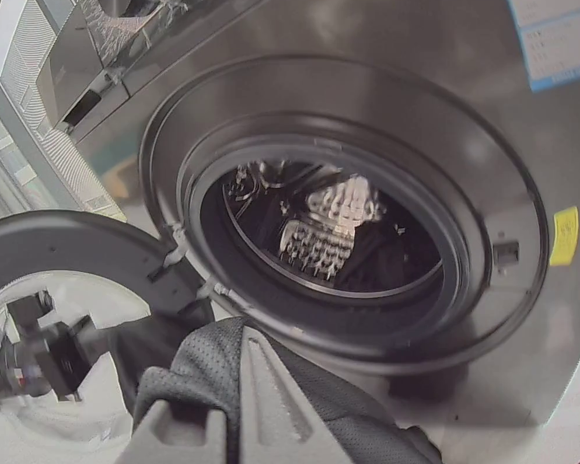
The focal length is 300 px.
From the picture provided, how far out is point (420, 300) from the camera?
38.2 centimetres

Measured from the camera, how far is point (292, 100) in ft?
0.701

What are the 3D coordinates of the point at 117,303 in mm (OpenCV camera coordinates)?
(-232, 109, 379)

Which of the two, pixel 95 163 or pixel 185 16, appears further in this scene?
pixel 95 163

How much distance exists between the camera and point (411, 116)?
19.1 cm

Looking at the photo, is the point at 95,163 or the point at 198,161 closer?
the point at 198,161

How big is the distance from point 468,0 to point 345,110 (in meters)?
0.106

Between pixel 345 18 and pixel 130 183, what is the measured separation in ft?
1.113

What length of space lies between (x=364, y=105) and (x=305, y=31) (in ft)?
0.210

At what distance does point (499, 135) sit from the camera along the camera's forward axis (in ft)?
0.568

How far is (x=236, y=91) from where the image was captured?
0.221m

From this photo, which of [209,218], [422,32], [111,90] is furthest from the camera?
[209,218]

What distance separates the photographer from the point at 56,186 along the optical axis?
2.120 m

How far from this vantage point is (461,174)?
209mm

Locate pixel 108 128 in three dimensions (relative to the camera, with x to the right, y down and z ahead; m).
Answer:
(-0.214, -0.119, 0.304)

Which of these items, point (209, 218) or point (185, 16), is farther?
point (209, 218)

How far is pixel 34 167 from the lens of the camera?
1958 mm

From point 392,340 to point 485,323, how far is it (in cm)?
11.7

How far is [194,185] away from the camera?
1.052ft

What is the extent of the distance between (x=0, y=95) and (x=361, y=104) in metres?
2.986

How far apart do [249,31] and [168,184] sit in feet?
0.737

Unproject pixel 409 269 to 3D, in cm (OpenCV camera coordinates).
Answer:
(17.1, 5.7, 43.7)

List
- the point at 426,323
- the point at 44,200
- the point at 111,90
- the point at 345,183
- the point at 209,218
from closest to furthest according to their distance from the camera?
the point at 111,90 → the point at 426,323 → the point at 209,218 → the point at 345,183 → the point at 44,200
